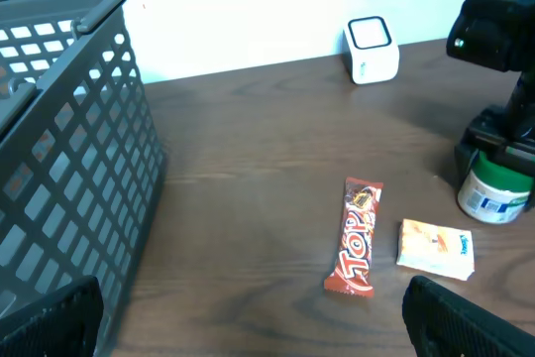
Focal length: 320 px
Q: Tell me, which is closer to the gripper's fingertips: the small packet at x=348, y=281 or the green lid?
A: small packet
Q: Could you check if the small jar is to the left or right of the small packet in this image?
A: right
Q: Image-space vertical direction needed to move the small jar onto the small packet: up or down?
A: down
